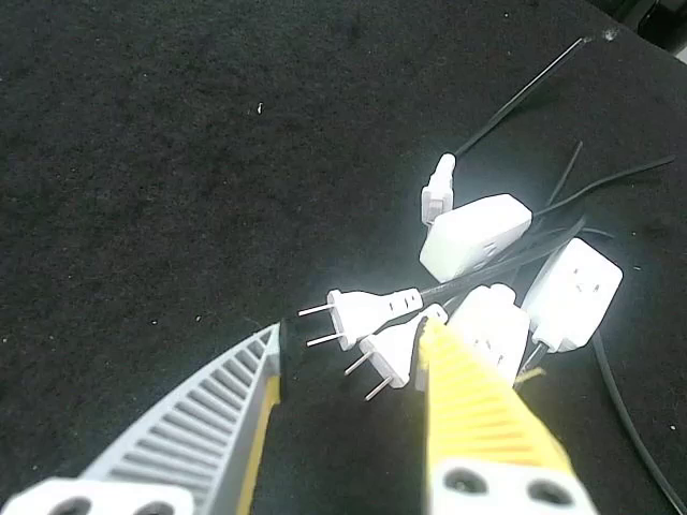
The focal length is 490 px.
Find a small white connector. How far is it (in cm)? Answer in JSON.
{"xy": [437, 186], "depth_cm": 22.8}
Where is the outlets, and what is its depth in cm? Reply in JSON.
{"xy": [472, 235], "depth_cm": 20.4}
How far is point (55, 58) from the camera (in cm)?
23.2
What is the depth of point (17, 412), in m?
0.17
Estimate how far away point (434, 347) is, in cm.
10.3
